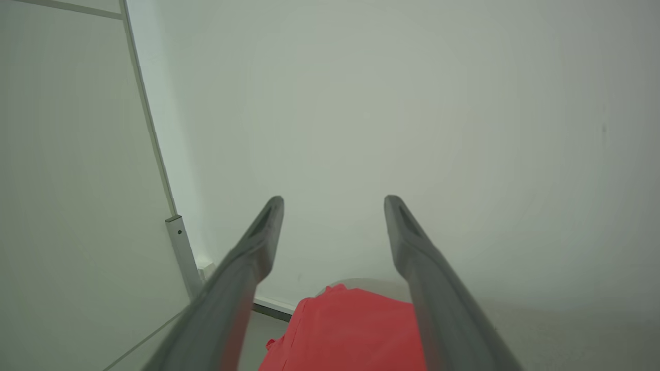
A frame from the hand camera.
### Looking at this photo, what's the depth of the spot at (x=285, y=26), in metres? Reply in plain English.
The camera sees the spot at (x=285, y=26) at a depth of 0.535 metres.

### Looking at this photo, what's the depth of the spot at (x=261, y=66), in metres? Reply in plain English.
The camera sees the spot at (x=261, y=66) at a depth of 0.586 metres.

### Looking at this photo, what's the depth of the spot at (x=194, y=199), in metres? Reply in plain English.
The camera sees the spot at (x=194, y=199) at a depth of 0.804 metres.

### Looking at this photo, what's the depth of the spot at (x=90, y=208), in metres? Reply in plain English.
The camera sees the spot at (x=90, y=208) at a depth of 0.588 metres.

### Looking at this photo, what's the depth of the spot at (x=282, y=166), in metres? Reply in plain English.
The camera sees the spot at (x=282, y=166) at a depth of 0.636 metres.

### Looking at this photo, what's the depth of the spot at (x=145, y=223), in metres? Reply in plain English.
The camera sees the spot at (x=145, y=223) at a depth of 0.703 metres.

